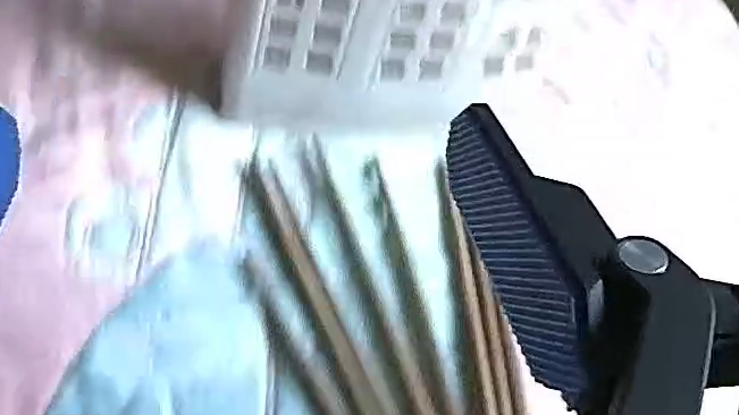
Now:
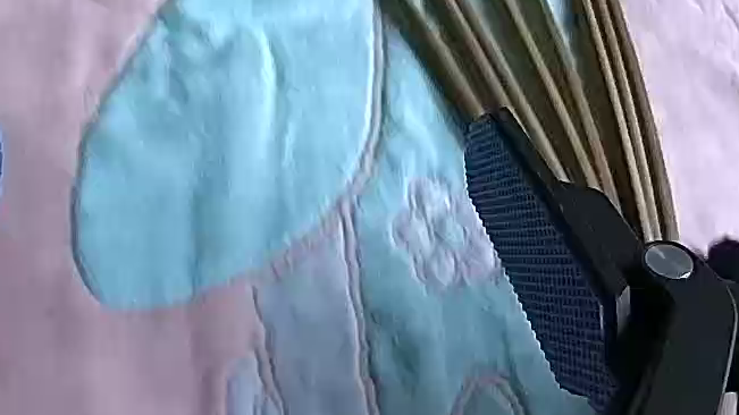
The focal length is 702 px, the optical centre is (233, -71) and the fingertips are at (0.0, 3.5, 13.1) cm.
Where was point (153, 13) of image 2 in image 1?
[66, 369]
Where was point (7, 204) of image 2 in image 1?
out of view
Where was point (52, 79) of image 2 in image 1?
out of view
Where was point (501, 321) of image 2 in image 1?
out of view
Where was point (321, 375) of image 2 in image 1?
out of view
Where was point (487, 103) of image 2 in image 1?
out of view
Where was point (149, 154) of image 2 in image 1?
out of view
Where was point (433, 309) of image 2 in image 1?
out of view
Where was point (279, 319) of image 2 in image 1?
out of view
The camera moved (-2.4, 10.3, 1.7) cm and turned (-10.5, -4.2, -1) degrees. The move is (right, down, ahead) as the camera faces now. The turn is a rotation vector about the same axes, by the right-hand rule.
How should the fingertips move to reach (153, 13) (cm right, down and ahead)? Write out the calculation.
Same point in image 1: (66, 369)
Lens distortion: too large to triangulate
Estimated depth ≈ 25.9 cm
Right of the camera = (x - centre x) × depth / focal length = (153 - 233) × 25.9 / 702 = -3.0 cm
Down from the camera = (y - centre y) × depth / focal length = (13 - (-71)) × 25.9 / 702 = 3.1 cm
From the fingertips = (right, down, depth) - fingertips = (-3.0, 3.1, 25.9) - (0.0, 3.5, 13.1) = (-3.0, -0.4, 12.8) cm
Between the fingers? no
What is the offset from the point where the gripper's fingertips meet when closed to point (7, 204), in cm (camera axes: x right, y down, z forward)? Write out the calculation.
Same point in image 1: out of view, so can't triangulate
Estimated depth ≈ 19.6 cm
Right of the camera ≈ -7.0 cm
Down from the camera ≈ 8.5 cm
From the fingertips = (right, down, depth) - fingertips = (-7.0, 8.5, 19.6) - (0.0, 3.5, 13.1) = (-7.0, 5.0, 6.5) cm
Between the fingers? no
